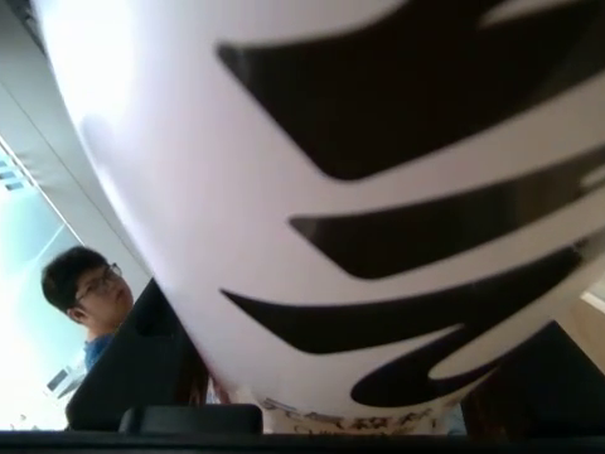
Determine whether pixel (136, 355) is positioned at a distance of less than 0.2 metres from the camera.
yep
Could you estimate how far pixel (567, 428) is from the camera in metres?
about 0.065 metres
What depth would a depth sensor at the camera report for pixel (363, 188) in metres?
about 0.044 metres
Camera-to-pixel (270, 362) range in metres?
about 0.065 metres
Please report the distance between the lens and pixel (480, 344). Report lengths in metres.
about 0.063 metres
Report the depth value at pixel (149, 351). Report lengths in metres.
about 0.076 metres
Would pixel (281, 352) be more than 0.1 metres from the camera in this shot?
nope
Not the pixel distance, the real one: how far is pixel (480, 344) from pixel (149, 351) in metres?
about 0.057 metres
